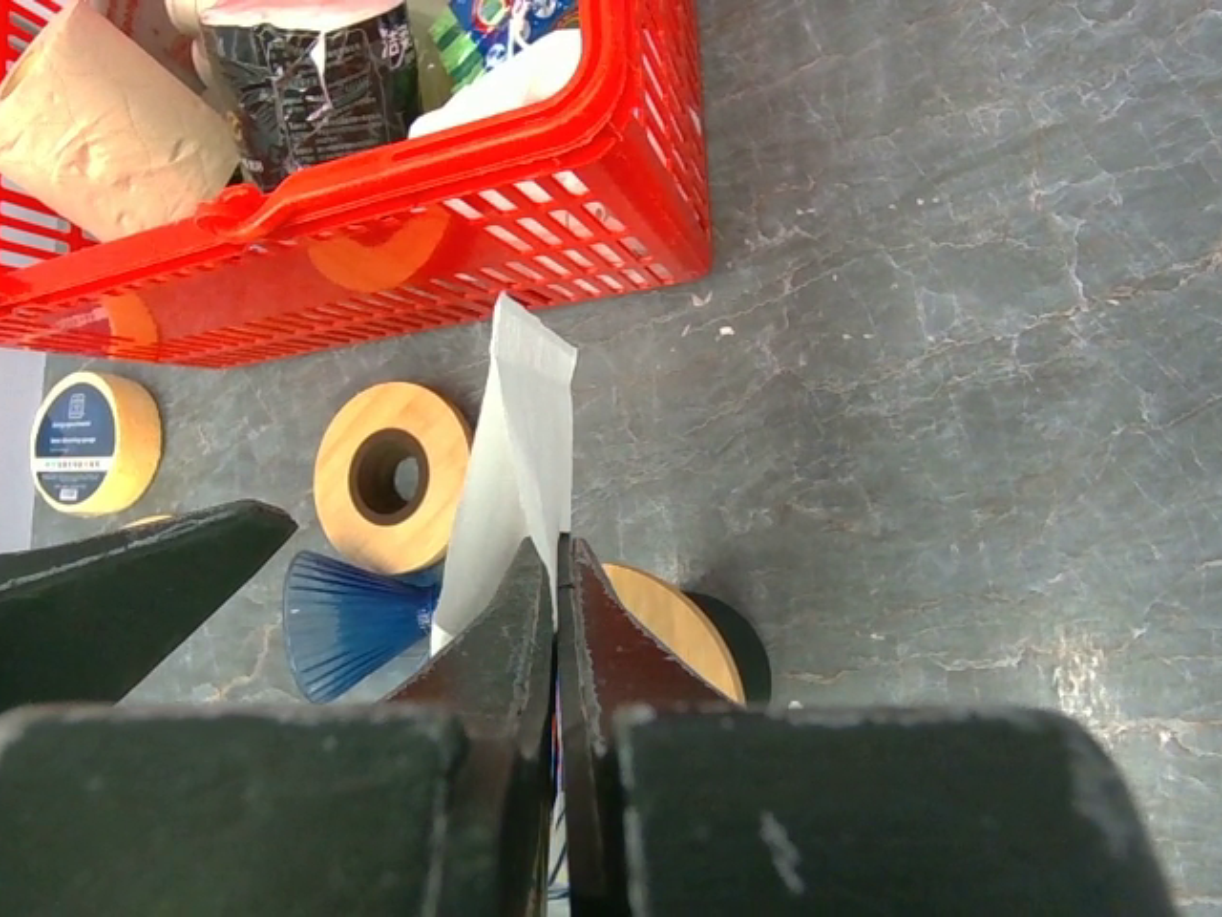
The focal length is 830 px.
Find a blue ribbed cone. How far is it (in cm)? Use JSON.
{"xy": [354, 623], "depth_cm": 47.8}
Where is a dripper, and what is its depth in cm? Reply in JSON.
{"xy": [678, 623], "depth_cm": 30.6}
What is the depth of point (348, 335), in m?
0.521
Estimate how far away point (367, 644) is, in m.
0.481
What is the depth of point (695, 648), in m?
0.303
